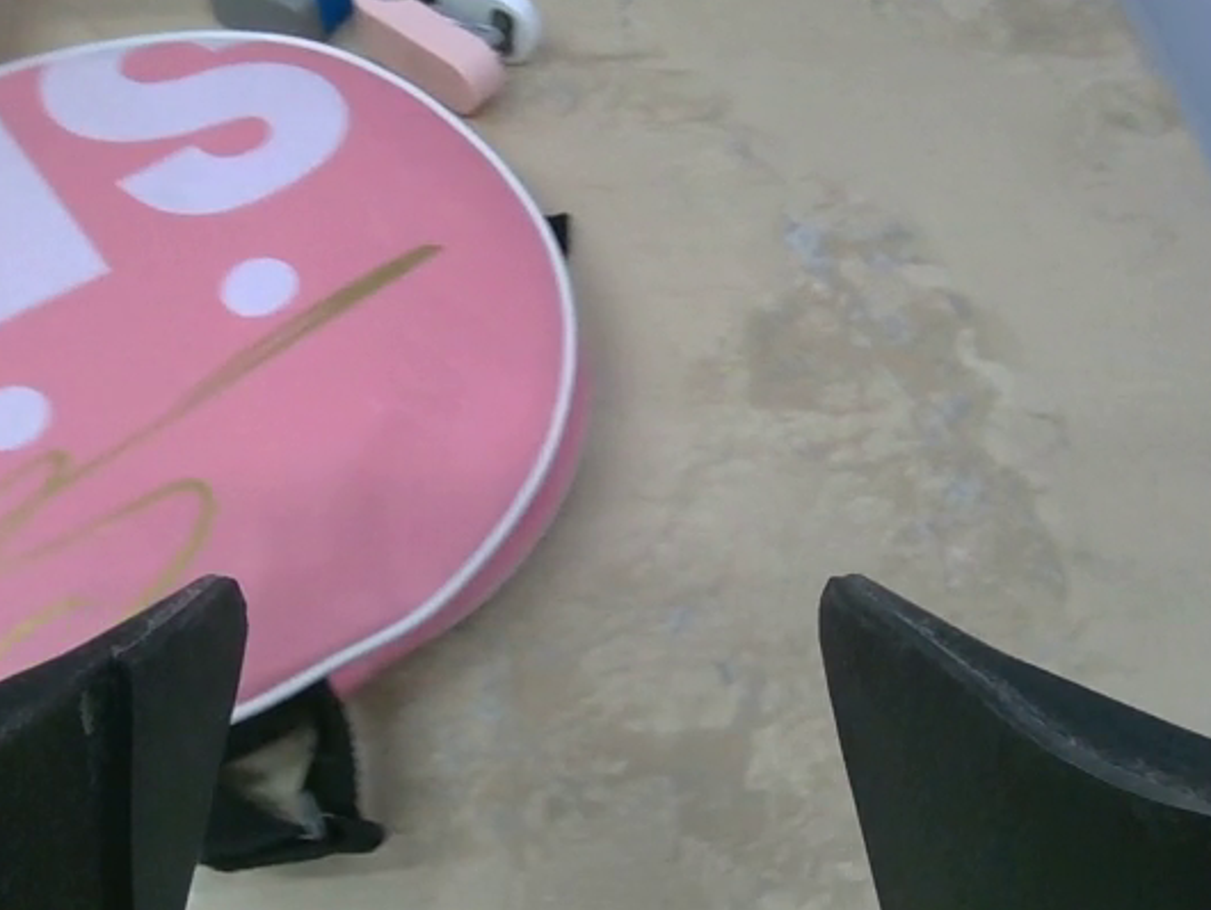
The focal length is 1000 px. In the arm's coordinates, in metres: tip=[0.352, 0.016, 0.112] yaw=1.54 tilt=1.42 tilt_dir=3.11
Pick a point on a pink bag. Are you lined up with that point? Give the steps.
Pink bag: pixel (115, 330)
Going straight down, the gripper lands at: (531, 772)
Gap right in the picture ≈ -0.109 m
Gap up in the picture ≈ 0.106 m
Picture right, in the arm's axes = (cos(yaw), sin(yaw)) = (cos(1.54), sin(1.54)) = (0.031, 1.000)
Picture up, in the arm's axes = (-sin(yaw), cos(yaw)) = (-1.000, 0.031)
Move = gap right × picture right + gap up × picture up = -0.109 × (0.031, 1.000) + 0.106 × (-1.000, 0.031) = (-0.109, -0.106) m
New position = tip + move = (0.352, 0.016) + (-0.109, -0.106) = (0.243, -0.090) m
Distance to move = √((-0.109)² + (-0.106)²) = 0.152 m
Lined up (within 0.02 m)? 0.152 ≥ 0.02, so no
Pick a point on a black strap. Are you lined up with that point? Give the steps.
Black strap: pixel (257, 837)
Going straight down, the gripper lands at: (531, 772)
Gap right in the picture ≈ -0.063 m
Gap up in the picture ≈ -0.016 m
Picture right, in the arm's axes = (cos(yaw), sin(yaw)) = (cos(1.54), sin(1.54)) = (0.031, 1.000)
Picture up, in the arm's axes = (-sin(yaw), cos(yaw)) = (-1.000, 0.031)
Move = gap right × picture right + gap up × picture up = -0.063 × (0.031, 1.000) + (-0.016) × (-1.000, 0.031) = (0.014, -0.063) m
New position = tip + move = (0.352, 0.016) + (0.014, -0.063) = (0.366, -0.047) m
Distance to move = √(0.014² + (-0.063)²) = 0.065 m
Lined up (within 0.02 m)? 0.065 ≥ 0.02, so no
